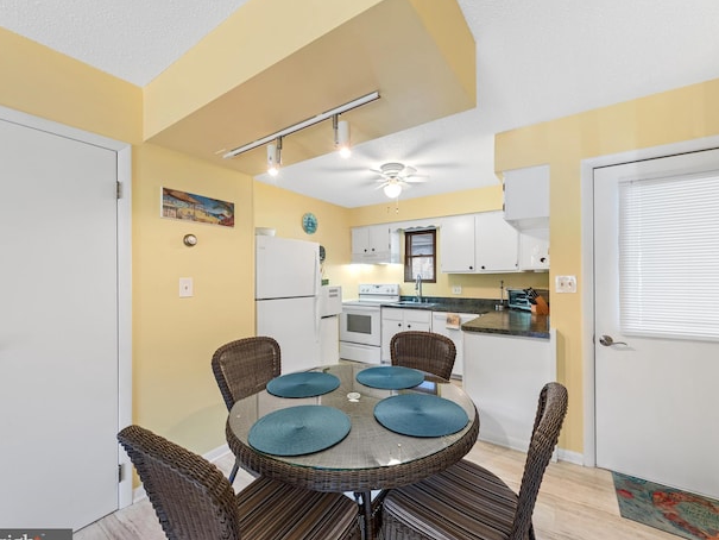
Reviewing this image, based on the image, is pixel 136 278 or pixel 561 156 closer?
pixel 136 278

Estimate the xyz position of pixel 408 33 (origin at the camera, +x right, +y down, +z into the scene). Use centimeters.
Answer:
(18, -85, 112)

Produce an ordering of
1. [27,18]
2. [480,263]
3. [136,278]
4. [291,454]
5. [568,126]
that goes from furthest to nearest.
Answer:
[480,263] → [568,126] → [136,278] → [27,18] → [291,454]

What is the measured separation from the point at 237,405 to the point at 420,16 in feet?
5.62

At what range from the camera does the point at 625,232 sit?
2.07m

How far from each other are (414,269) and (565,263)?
2.76 m

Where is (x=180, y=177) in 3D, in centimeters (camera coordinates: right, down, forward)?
(-124, -63, 212)

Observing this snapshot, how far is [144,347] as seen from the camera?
190cm

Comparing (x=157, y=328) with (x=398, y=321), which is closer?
(x=157, y=328)

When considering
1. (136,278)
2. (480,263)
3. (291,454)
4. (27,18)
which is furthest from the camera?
(480,263)

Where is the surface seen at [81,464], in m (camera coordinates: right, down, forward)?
(-1.50, 1.05, 1.64)

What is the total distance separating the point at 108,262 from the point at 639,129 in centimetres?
341

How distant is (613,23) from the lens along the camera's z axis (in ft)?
4.61

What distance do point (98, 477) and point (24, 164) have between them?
1.70 m

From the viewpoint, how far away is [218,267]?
7.65 ft

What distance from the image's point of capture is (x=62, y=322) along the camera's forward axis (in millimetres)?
1605

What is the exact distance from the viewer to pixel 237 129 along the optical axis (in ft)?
6.00

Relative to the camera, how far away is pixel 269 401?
56.5 inches

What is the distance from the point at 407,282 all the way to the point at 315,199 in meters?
1.95

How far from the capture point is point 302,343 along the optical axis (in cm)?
297

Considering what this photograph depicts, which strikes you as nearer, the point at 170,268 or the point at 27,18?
the point at 27,18

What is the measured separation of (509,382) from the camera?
236 cm

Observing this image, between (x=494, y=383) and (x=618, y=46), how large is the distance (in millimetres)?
2224
